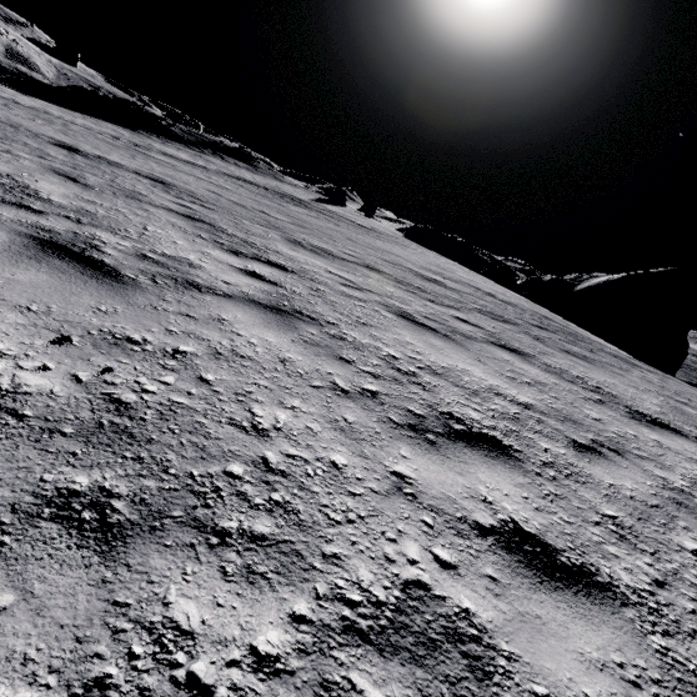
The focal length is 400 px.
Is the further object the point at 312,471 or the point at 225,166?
the point at 225,166

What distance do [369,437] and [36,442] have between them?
5.06 feet

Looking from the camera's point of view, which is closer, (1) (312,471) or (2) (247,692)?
(2) (247,692)

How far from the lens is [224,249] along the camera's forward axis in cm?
564

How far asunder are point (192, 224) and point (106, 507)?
6.02 meters

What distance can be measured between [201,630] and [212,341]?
1.96 metres

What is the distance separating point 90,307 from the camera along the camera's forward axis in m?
2.58

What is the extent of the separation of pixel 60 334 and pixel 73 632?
1.68 m

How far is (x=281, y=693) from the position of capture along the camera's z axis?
1.00 metres

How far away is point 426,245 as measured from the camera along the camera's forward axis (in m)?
32.9

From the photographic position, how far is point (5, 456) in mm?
1357

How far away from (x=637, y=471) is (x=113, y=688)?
3987mm

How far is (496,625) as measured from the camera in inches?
56.0

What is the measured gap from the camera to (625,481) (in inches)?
123

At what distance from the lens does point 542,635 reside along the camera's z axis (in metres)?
1.45

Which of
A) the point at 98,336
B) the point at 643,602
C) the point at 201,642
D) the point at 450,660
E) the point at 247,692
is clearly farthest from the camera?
the point at 98,336

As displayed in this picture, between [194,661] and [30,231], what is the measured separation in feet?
12.6

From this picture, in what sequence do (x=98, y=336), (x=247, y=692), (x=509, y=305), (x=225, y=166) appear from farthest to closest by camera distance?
(x=225, y=166) > (x=509, y=305) > (x=98, y=336) > (x=247, y=692)

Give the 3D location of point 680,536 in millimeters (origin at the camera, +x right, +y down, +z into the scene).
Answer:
(2199, 1248, 2588)

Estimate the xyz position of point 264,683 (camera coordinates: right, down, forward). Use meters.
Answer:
(-0.22, 0.86, 1.00)

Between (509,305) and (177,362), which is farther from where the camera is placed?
(509,305)

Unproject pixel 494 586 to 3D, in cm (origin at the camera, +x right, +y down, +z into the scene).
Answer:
(59, 97, 159)

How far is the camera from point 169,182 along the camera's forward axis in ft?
34.8
